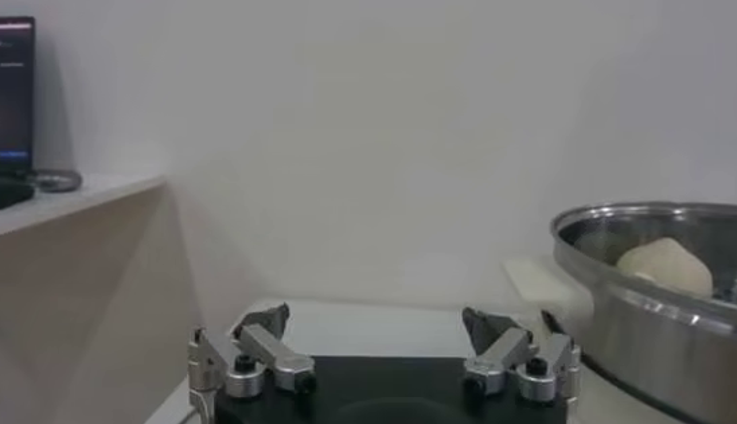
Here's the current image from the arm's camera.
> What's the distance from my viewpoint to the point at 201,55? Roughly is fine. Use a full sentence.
The range from the camera to the point at 201,55 is 69 centimeters.
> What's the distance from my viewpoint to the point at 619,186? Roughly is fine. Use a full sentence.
The range from the camera to the point at 619,186 is 63 centimeters.
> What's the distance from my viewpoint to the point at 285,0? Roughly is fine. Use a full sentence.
The range from the camera to the point at 285,0 is 66 centimeters.
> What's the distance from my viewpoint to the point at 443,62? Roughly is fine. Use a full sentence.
The range from the camera to the point at 443,62 is 63 centimeters.
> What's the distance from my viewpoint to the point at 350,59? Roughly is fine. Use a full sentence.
The range from the camera to the point at 350,59 is 65 centimeters.
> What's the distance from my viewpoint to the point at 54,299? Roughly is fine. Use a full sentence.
The range from the camera to the point at 54,299 is 82 centimeters.
